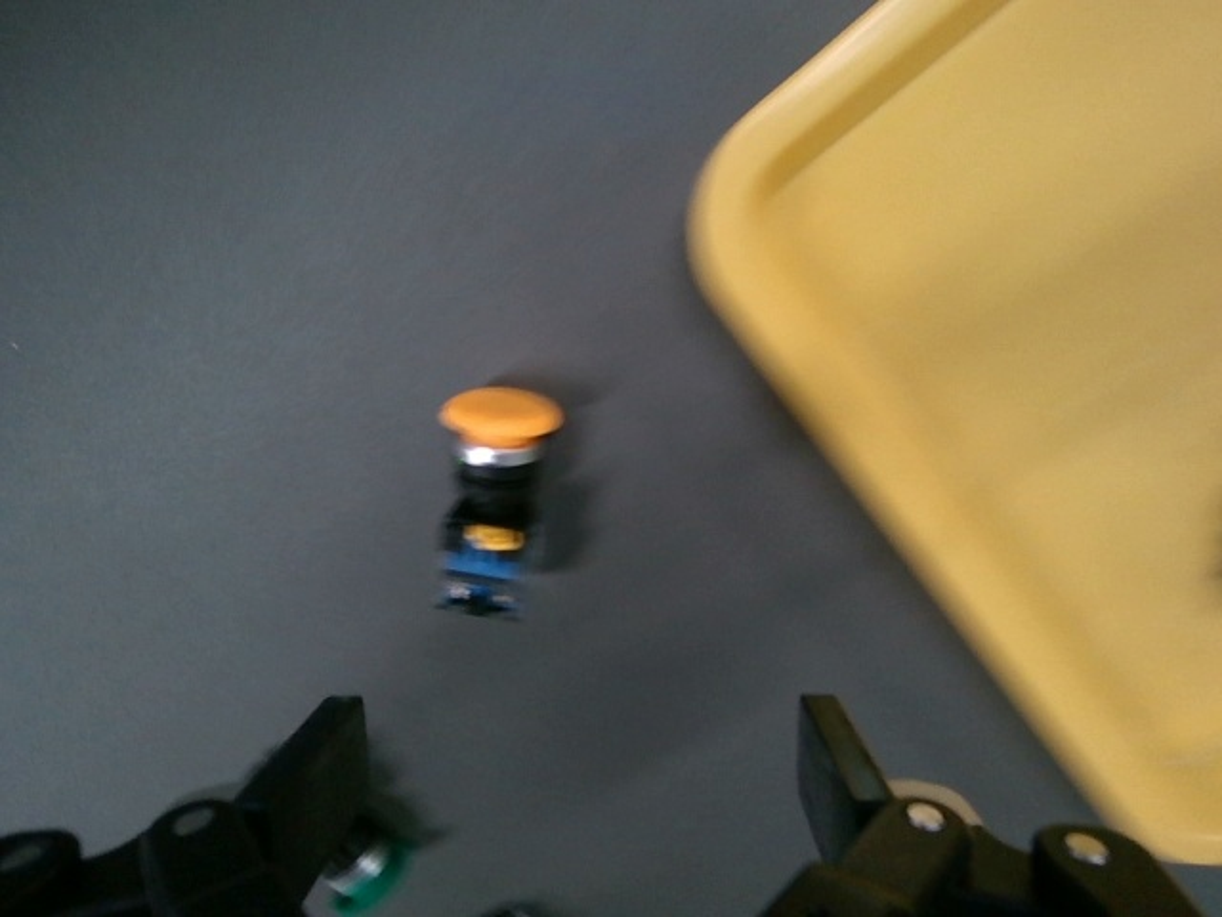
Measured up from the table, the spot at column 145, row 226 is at 0.00 metres.
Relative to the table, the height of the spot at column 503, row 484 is 0.03 metres.
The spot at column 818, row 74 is 0.03 metres above the table.
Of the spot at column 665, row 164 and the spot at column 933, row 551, the spot at column 933, row 551 is higher.
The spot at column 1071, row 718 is 0.03 metres above the table.
